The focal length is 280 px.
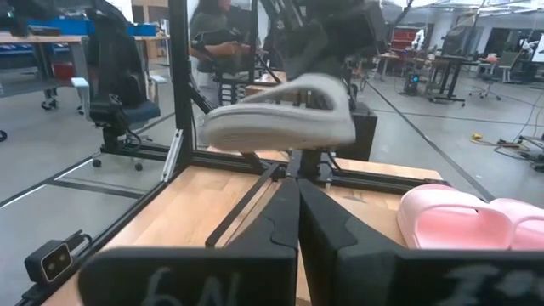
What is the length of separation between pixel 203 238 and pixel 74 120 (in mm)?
4008

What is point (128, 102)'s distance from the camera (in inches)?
100.07

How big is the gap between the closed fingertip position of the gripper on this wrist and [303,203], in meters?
0.023

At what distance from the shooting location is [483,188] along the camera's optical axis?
2.460 meters

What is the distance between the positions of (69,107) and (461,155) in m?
5.303

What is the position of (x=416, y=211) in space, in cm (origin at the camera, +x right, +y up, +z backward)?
(16.8, -7.0, -31.9)

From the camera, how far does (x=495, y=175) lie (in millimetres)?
2700

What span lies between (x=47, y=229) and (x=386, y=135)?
11.542ft

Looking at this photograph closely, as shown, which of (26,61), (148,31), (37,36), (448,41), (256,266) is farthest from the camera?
(448,41)

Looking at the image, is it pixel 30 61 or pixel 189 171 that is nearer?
pixel 189 171

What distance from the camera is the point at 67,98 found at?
4.521 metres

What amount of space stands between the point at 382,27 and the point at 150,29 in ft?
16.247

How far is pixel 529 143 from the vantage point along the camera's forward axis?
130.09 inches

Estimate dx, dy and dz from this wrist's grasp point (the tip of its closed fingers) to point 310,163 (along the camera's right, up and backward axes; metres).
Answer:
(0.096, -0.016, -0.639)

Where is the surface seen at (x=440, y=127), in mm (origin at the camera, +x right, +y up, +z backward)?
(2437, 327, -3962)

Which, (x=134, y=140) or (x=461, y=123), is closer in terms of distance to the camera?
(x=134, y=140)

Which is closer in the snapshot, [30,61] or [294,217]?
[294,217]

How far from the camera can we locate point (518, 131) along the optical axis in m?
3.863

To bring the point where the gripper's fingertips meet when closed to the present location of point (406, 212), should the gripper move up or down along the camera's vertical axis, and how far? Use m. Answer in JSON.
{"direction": "down", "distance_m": 0.058}

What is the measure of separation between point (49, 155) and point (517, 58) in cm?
690.6

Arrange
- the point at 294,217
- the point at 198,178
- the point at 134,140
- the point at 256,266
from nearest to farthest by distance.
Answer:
the point at 256,266, the point at 294,217, the point at 198,178, the point at 134,140

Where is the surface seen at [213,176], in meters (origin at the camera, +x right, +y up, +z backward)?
(-0.157, -0.070, -0.757)

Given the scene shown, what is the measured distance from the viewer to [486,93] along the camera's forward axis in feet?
17.426

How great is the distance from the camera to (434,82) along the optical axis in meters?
5.261

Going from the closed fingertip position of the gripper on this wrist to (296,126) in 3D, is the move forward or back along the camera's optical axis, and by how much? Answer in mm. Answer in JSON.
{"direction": "forward", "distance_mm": 95}

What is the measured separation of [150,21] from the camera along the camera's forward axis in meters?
4.550

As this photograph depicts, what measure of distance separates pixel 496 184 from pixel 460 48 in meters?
3.471
